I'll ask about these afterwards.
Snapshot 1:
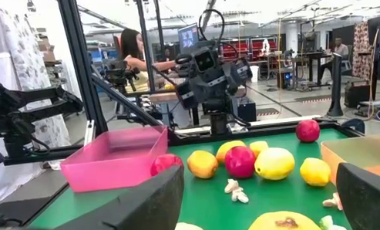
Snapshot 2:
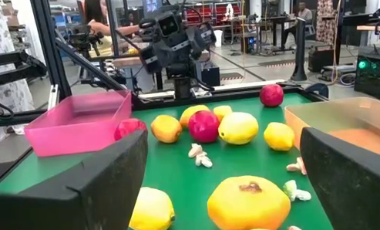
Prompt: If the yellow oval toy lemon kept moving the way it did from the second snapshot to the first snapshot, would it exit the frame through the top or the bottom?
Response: The bottom

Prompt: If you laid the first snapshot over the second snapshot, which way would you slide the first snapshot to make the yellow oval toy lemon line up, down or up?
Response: Up

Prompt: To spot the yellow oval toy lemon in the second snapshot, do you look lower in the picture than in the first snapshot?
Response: No

